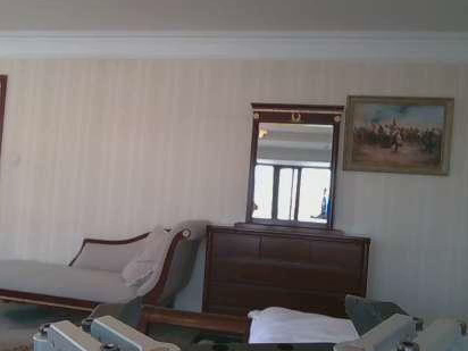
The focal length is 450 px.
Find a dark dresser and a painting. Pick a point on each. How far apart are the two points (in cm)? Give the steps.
Dark dresser: pixel (259, 265), depth ≈ 324.8 cm
Painting: pixel (393, 133), depth ≈ 355.2 cm
Offset in the image plane ≈ 148.4 cm
Depth offset = 355.2 − 324.8 = 30.4 cm
Total distance = √(offset in the image plane² + depth offset²) = √(148.4² + 30.4²) = 151.5 cm
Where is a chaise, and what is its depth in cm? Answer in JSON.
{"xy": [148, 265], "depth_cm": 331.7}
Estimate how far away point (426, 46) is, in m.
3.533
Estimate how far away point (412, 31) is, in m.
3.485
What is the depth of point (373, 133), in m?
3.580
